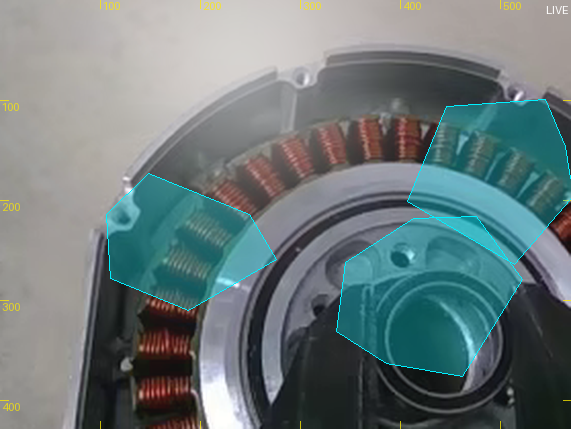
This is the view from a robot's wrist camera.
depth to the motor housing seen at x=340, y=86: 12.1 cm.
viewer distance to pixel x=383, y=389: 10.3 cm.
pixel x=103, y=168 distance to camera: 13.4 cm.
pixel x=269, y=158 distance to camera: 11.6 cm.
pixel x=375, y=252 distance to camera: 11.1 cm.
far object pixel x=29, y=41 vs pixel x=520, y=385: Pixel x=29, y=41.
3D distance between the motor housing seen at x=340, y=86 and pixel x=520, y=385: 5.5 cm.
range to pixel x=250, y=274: 10.7 cm.
